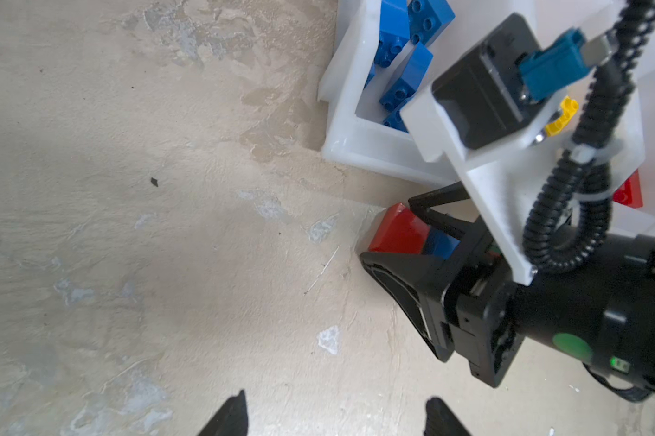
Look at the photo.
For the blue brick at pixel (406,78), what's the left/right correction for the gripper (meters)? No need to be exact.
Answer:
0.05 meters to the right
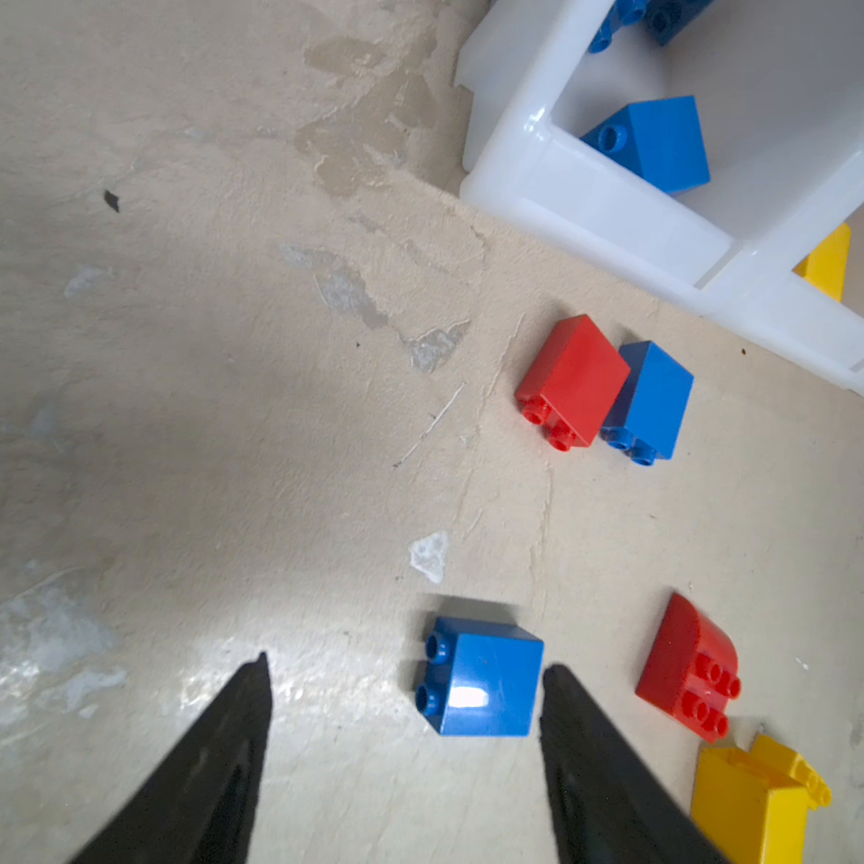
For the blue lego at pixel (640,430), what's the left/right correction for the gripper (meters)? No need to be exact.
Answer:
0.10 meters to the right
